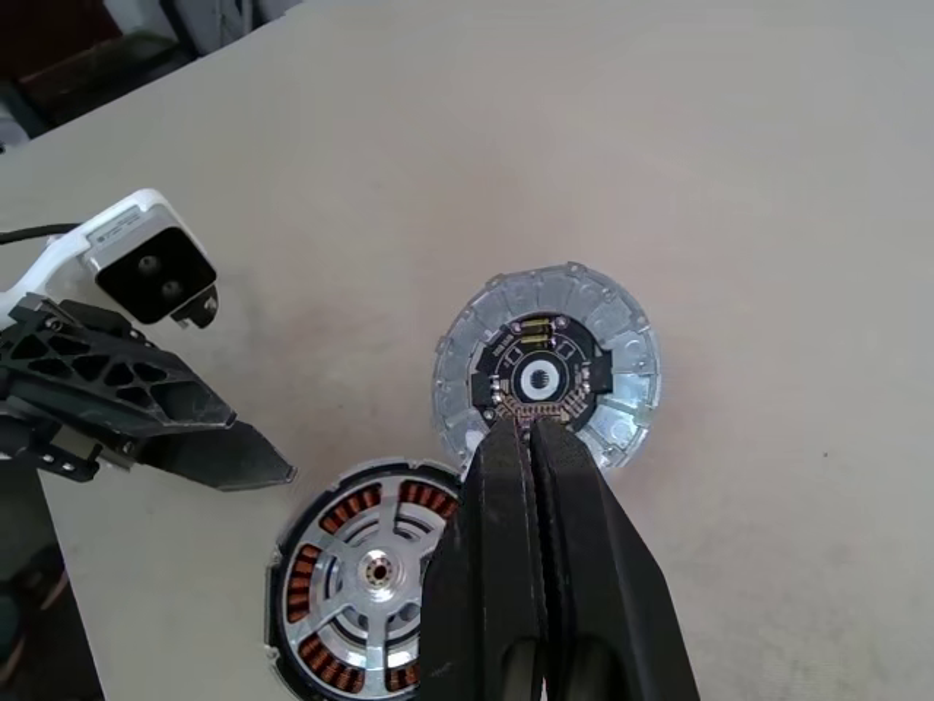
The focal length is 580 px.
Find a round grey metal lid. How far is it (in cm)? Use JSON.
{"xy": [556, 343], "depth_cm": 22.0}
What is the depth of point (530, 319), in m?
0.226
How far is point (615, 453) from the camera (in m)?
0.196
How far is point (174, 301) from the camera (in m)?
0.254
